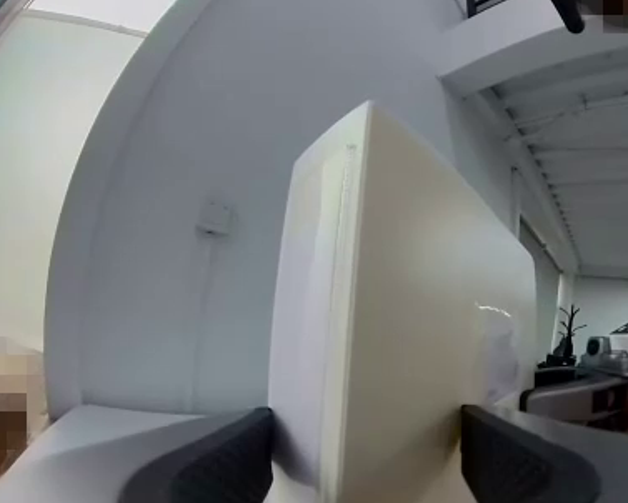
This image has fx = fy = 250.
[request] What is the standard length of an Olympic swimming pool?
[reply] 50 metres.
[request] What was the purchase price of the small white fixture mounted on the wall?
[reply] The photo cannot show that.
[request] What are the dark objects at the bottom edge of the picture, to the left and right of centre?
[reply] The gripper's fingers.
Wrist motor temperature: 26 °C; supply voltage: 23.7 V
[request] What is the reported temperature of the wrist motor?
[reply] The wrist motor temperature is 26 °C.
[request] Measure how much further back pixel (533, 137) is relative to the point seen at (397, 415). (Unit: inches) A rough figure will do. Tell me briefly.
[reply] Estimated 57 inches.
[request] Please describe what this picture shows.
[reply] A gripper with two dark fingers is positioned around a glossy off-white, block-shaped object in front of a pale wall, with a room containing a few items visible on the right.
